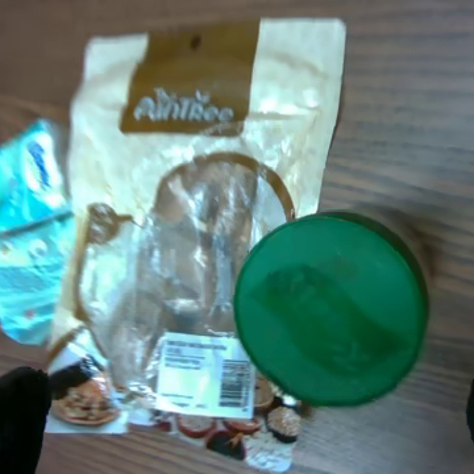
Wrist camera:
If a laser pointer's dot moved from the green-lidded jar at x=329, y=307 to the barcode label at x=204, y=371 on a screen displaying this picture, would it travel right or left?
Left
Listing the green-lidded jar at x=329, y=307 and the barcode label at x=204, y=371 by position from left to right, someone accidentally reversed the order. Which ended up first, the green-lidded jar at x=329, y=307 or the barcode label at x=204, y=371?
The green-lidded jar
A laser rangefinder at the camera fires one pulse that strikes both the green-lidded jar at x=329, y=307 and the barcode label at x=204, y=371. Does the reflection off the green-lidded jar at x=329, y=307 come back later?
No
